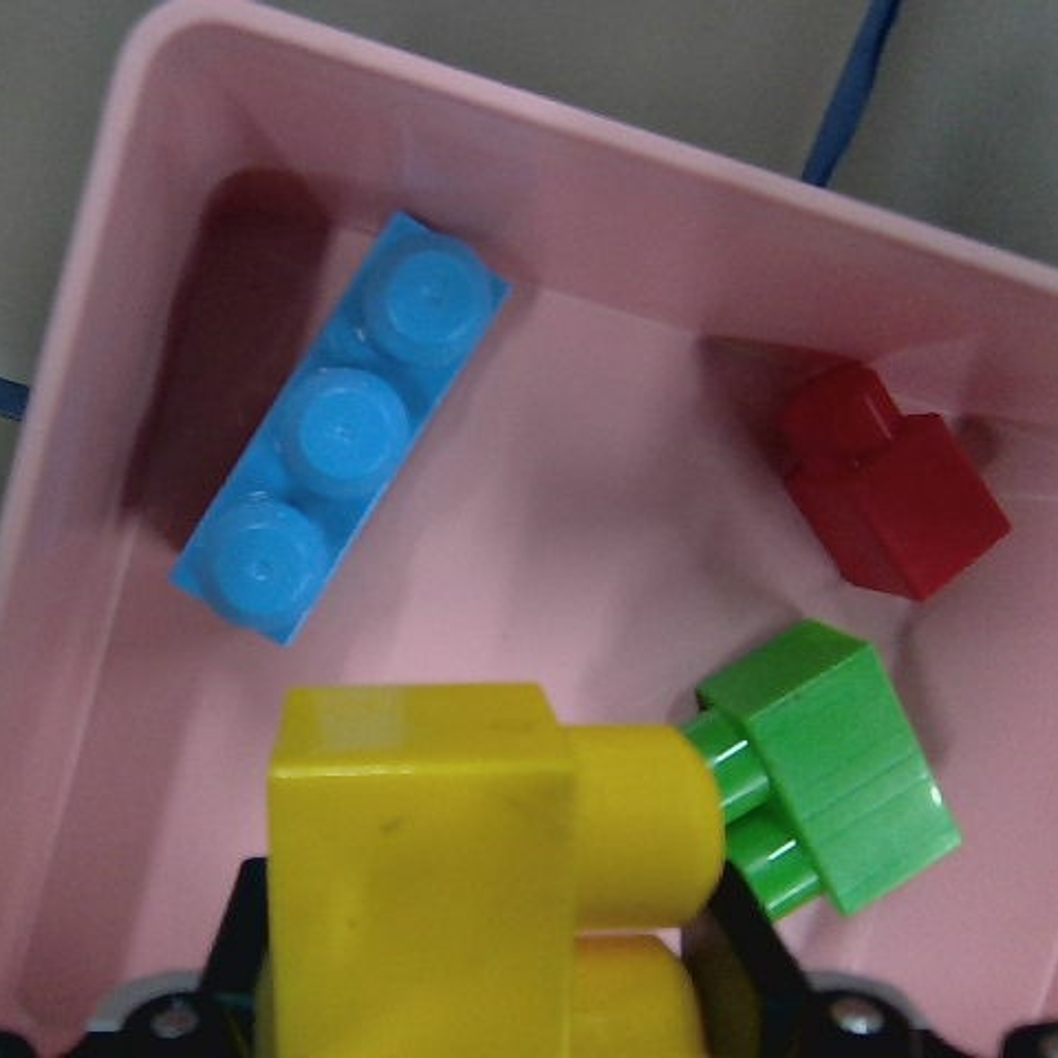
- Tell me the actual length of the small red block located at (882, 483). In centimetres, please.
- Approximately 5.9 centimeters.
- Would you mind estimating how wide the small red block located at (882, 483) is in centimetres?
- Best guess: 4.2 centimeters.
